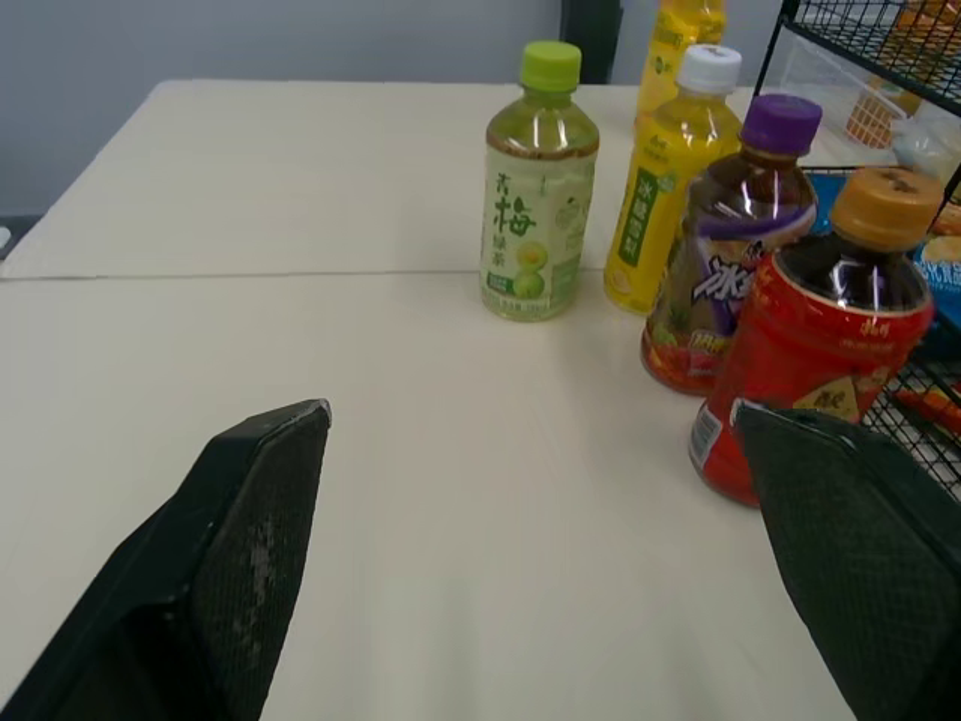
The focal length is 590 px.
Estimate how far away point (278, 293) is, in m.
0.387
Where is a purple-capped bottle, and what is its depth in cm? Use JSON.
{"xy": [753, 203], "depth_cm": 25.9}
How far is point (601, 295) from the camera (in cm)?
39.9
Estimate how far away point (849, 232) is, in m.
0.208
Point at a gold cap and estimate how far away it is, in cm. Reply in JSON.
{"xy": [886, 206], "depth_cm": 19.8}
